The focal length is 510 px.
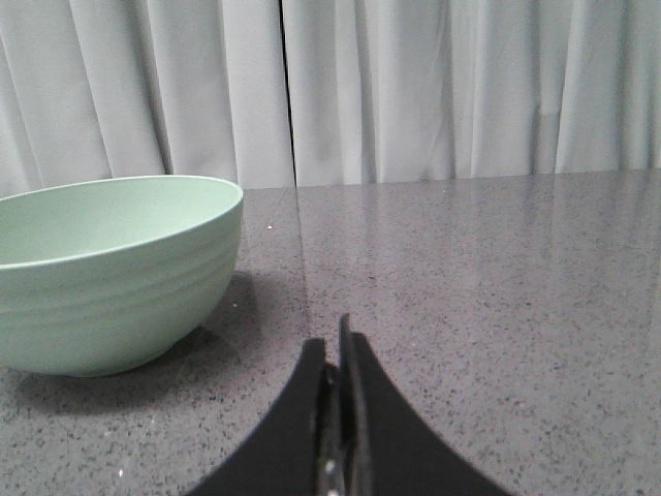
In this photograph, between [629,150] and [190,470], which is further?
[629,150]

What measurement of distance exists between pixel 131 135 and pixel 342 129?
313mm

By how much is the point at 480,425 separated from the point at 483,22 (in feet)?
1.902

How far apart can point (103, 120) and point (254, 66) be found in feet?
0.781

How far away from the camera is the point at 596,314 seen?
0.352m

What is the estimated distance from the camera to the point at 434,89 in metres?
0.717

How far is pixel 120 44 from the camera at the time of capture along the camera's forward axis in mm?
716

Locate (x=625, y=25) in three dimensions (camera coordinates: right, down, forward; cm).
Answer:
(39.3, -27.8, 67.5)

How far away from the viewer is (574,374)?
289mm

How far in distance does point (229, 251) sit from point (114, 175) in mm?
541

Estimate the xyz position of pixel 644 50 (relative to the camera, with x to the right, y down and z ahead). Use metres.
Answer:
(0.424, -0.248, 0.683)

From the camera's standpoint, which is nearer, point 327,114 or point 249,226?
point 249,226

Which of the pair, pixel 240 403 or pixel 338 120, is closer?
pixel 240 403

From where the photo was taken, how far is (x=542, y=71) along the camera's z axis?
70.6cm

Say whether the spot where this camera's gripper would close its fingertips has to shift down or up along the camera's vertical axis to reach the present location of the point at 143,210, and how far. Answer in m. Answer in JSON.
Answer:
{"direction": "up", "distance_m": 0.053}

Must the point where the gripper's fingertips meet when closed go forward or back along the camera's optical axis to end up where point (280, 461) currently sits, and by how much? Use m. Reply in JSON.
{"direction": "back", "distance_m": 0.048}

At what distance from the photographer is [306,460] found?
0.224 feet

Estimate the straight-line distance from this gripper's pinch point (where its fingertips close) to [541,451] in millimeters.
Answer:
169

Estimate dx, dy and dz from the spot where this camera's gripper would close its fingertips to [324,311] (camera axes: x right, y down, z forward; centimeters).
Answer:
(-0.5, 2.5, 26.6)

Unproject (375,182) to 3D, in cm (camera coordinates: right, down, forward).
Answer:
(7.4, -8.2, 77.6)

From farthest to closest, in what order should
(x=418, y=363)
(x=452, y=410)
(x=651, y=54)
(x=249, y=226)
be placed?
(x=651, y=54) → (x=249, y=226) → (x=418, y=363) → (x=452, y=410)

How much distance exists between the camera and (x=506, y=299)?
1.250ft

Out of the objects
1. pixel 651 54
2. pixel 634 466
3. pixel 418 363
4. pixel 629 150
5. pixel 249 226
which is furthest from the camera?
pixel 629 150

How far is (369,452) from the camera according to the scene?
70 mm

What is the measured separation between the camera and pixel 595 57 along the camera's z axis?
27.00 inches

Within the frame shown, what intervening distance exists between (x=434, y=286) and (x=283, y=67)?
44.5 cm

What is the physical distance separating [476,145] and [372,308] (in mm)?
442
